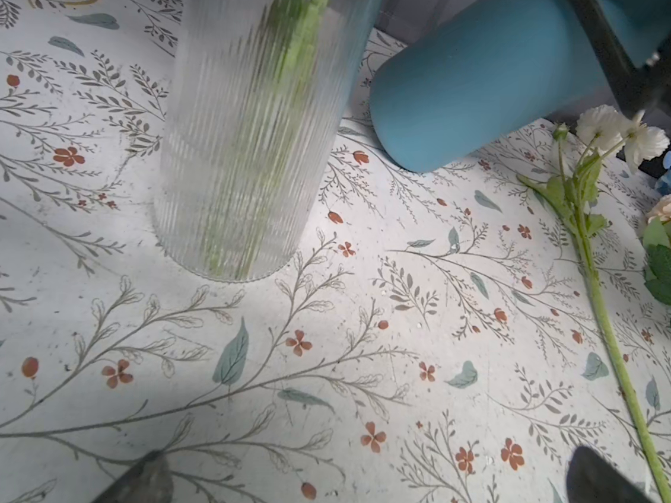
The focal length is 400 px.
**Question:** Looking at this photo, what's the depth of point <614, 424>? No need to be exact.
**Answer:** ~28 cm

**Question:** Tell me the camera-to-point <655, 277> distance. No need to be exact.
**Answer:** ~41 cm

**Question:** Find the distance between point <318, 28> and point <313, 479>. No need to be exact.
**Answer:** ~19 cm

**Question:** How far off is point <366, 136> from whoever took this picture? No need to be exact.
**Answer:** ~36 cm

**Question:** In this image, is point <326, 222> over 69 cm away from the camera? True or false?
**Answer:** false

